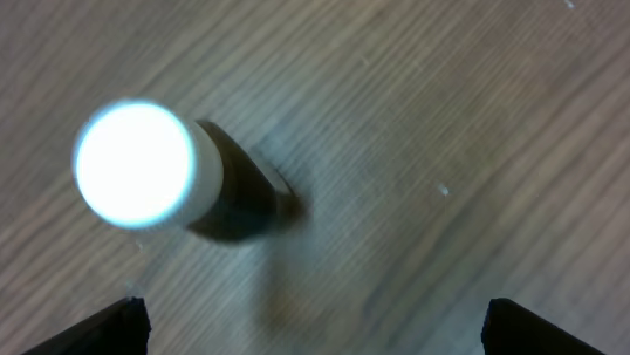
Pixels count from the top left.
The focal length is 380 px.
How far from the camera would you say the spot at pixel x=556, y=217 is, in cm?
I'd say 19 centimeters.
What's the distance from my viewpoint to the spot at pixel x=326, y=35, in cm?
The depth is 20 centimeters.
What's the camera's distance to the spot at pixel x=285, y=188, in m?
Roughly 0.20 meters.
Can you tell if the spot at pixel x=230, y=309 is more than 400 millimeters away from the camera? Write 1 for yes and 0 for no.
0
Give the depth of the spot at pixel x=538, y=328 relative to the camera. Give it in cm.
7 centimeters from the camera.
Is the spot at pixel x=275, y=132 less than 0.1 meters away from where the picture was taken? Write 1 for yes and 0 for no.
0
